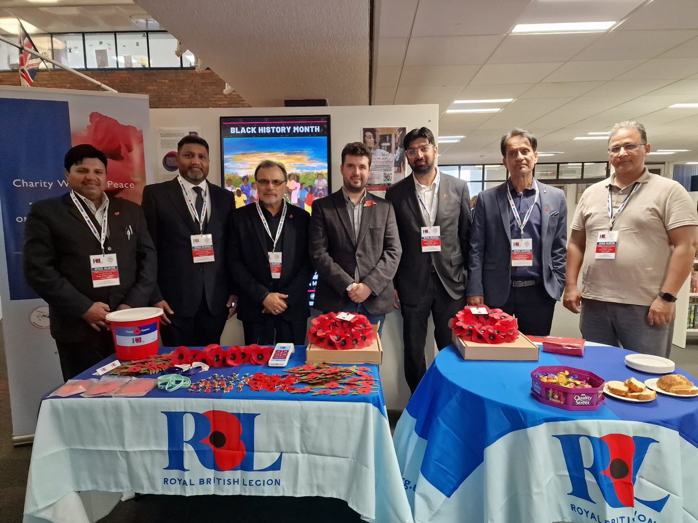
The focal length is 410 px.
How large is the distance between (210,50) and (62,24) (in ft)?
24.3

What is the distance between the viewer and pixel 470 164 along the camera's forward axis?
14883 millimetres

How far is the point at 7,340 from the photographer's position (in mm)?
2656

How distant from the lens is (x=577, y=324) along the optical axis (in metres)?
4.93

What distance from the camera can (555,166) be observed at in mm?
14398

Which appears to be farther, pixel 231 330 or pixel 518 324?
pixel 231 330

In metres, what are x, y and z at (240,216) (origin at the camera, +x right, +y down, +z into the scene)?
(-0.67, -0.28, 2.52)

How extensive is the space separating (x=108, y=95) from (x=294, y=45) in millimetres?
1369

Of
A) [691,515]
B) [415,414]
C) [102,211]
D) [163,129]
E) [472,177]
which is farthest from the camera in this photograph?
[472,177]

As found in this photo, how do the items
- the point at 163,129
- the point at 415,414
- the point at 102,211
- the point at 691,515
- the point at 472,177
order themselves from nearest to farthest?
the point at 691,515 < the point at 415,414 < the point at 102,211 < the point at 163,129 < the point at 472,177

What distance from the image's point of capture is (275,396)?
1487 mm

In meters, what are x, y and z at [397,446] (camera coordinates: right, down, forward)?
(0.21, 0.79, 1.75)

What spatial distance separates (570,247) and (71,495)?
9.34ft

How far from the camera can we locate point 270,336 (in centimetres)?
251

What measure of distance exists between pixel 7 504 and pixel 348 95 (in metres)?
4.57

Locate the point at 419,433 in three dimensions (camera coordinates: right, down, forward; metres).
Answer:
(0.28, 0.68, 1.62)

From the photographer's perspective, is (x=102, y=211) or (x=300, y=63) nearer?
(x=102, y=211)

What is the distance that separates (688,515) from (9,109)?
3.82m

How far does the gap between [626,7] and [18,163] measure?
14.9 feet

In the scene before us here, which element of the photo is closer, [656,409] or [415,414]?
[656,409]

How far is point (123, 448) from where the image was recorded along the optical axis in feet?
4.98

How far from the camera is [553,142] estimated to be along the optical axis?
9812 mm

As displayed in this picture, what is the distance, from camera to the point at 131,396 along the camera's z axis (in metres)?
1.50
